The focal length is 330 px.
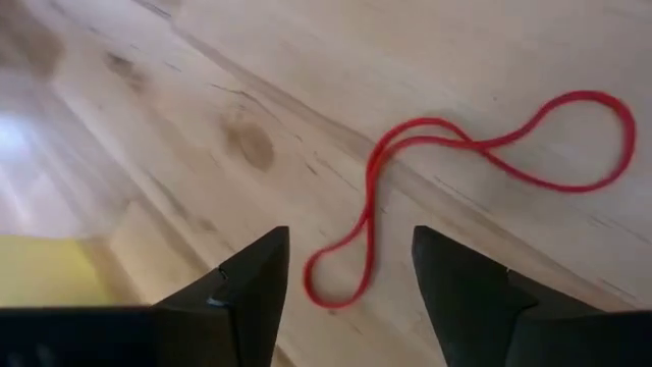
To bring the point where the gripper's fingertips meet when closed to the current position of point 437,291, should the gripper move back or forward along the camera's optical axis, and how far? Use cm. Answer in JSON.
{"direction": "back", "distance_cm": 2.2}

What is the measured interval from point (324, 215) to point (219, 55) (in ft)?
0.35

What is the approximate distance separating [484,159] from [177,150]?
15.6 centimetres

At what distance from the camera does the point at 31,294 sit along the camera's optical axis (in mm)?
162

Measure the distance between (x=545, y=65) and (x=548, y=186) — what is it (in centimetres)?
4.0

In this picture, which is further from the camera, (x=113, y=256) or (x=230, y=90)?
(x=113, y=256)

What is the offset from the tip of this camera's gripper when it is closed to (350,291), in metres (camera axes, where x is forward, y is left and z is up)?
(0.022, 0.001, -0.023)

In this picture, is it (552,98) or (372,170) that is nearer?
(552,98)

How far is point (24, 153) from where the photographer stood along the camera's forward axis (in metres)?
0.26

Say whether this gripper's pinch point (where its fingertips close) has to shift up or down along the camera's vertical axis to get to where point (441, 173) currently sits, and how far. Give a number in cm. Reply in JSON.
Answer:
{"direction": "up", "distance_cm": 2.4}

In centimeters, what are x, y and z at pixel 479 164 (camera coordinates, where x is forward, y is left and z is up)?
(11.6, -5.3, 0.8)

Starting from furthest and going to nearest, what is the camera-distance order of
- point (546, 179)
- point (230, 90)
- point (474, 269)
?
point (230, 90) > point (546, 179) > point (474, 269)

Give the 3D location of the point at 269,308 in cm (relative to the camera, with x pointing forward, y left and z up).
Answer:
(7.9, 1.4, -2.9)

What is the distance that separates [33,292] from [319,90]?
0.570 ft

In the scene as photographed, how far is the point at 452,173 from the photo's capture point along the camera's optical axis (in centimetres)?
11.9

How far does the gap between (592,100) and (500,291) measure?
0.08m

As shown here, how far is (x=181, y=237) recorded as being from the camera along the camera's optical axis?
0.18 metres

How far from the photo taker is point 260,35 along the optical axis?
6.55 inches

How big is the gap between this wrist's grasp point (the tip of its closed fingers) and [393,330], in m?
0.04

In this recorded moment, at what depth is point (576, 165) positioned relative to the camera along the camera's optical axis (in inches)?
4.05

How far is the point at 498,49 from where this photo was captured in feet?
0.38

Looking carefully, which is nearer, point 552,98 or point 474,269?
point 474,269

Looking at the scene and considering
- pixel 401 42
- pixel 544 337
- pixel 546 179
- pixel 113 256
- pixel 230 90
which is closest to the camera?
pixel 544 337

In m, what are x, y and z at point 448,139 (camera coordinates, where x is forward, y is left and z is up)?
(0.121, -0.044, 0.017)

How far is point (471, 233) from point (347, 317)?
57 mm

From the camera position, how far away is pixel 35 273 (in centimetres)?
17.4

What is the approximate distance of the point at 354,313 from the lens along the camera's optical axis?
13.0 cm
